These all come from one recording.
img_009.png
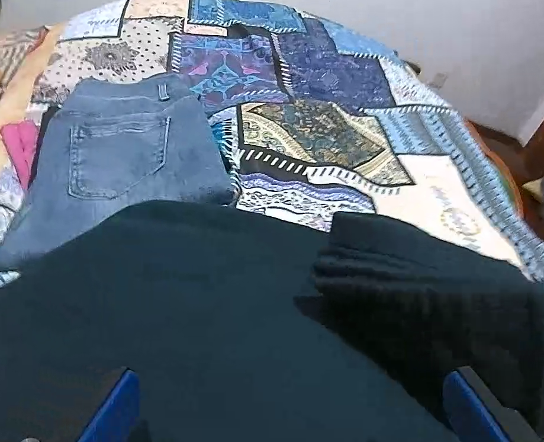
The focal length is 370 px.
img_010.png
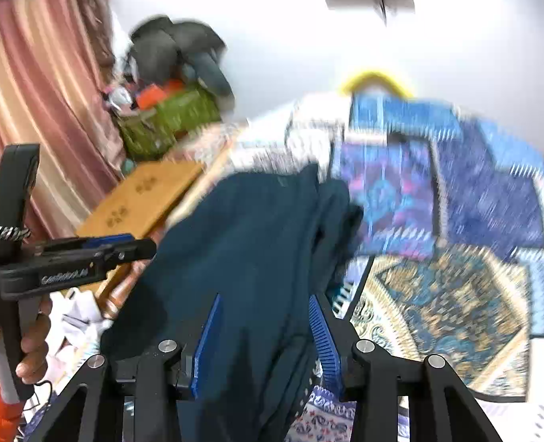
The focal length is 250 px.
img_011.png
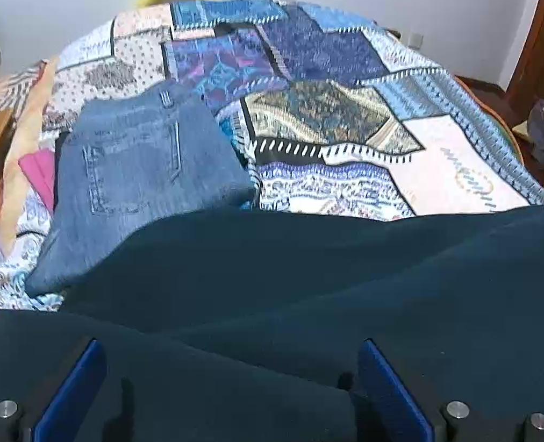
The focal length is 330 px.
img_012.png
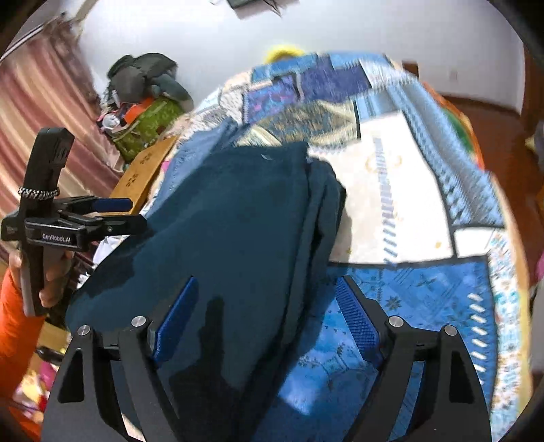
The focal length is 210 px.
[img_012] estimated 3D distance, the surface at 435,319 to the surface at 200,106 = 90.6 centimetres
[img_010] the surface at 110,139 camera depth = 135.1 centimetres
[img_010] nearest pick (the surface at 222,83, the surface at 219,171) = The surface at 219,171
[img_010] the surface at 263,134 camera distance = 54.5 centimetres
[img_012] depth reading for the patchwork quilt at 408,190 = 18.5 centimetres
